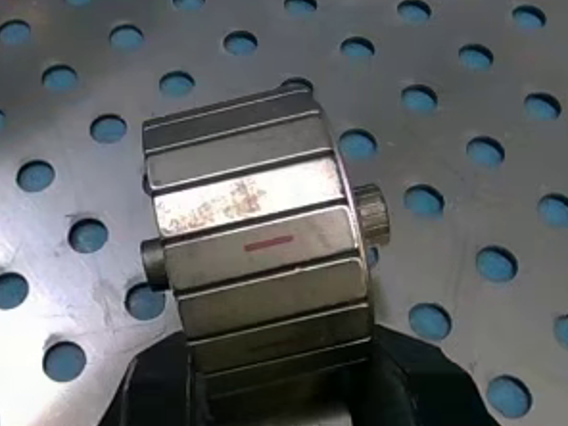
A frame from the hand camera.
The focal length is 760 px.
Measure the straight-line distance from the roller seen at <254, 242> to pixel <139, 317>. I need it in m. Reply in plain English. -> My estimate is 0.033 m.
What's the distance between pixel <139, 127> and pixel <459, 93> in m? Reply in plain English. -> Close to 0.056 m.
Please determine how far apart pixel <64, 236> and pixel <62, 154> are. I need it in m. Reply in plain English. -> Close to 0.016 m.
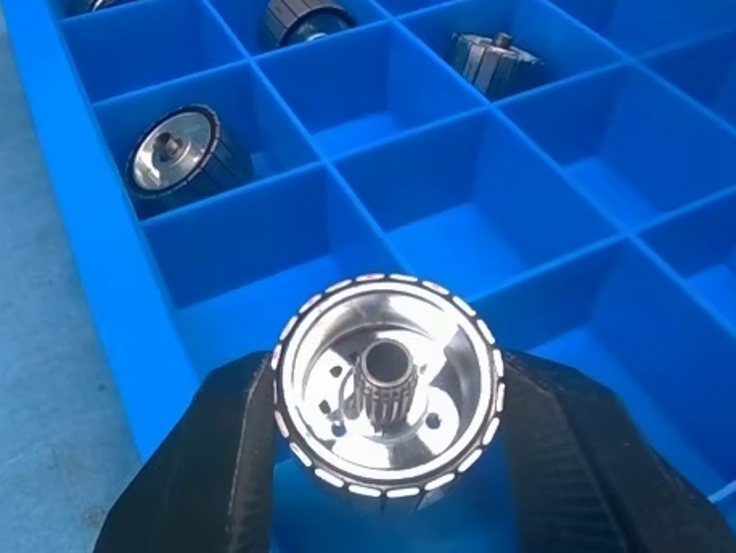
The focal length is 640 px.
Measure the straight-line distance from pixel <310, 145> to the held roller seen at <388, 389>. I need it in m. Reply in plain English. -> My estimate is 0.096 m.
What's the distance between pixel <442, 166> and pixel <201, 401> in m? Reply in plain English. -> Close to 0.125 m.
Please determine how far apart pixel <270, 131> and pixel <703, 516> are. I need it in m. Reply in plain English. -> Close to 0.166 m.
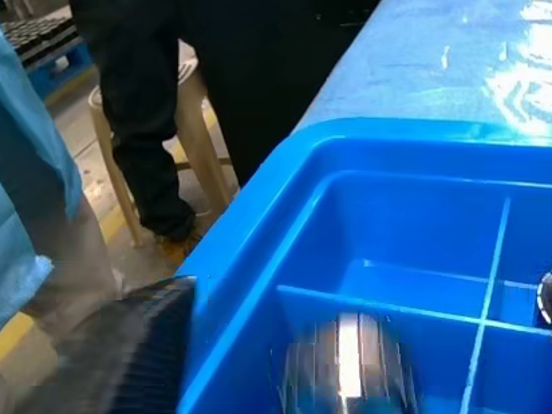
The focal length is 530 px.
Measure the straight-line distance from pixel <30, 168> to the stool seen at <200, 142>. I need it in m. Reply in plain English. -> My estimate is 0.682 m.
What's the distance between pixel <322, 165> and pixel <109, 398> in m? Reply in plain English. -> Close to 0.122 m.
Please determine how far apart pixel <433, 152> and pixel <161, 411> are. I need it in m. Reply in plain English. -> Close to 0.114 m.
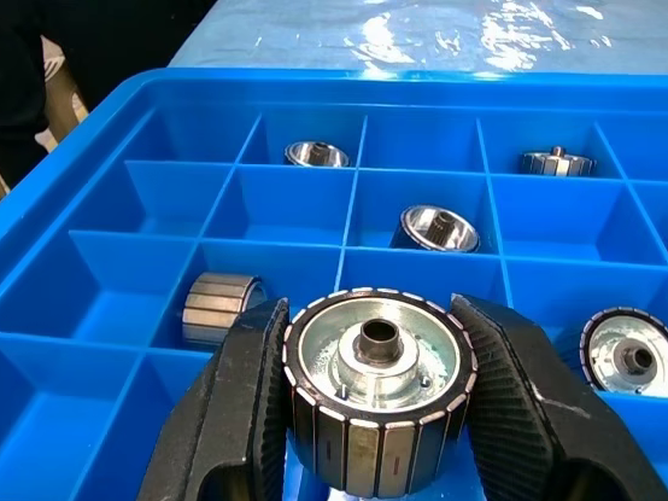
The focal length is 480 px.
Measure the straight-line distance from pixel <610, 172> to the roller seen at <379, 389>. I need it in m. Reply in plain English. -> My estimate is 0.185 m.
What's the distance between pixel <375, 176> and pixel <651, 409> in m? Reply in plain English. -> Close to 0.126 m.
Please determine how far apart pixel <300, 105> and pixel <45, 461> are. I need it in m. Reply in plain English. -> Close to 0.184 m.
